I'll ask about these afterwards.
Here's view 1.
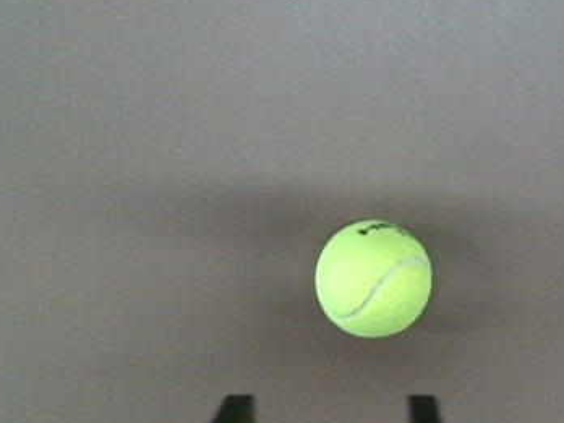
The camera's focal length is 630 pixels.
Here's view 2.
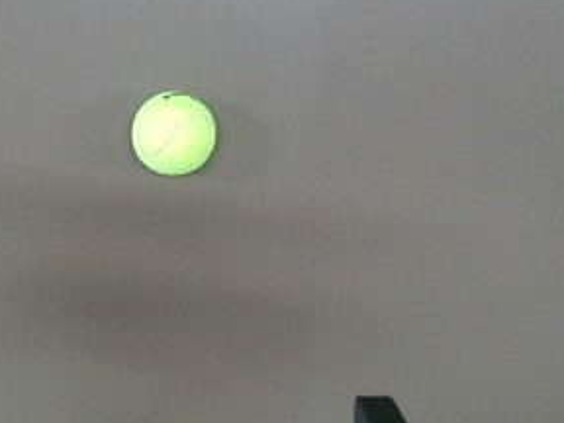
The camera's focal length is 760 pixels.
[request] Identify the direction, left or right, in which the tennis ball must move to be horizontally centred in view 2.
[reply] right
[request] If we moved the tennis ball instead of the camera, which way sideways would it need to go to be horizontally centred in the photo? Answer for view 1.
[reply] left
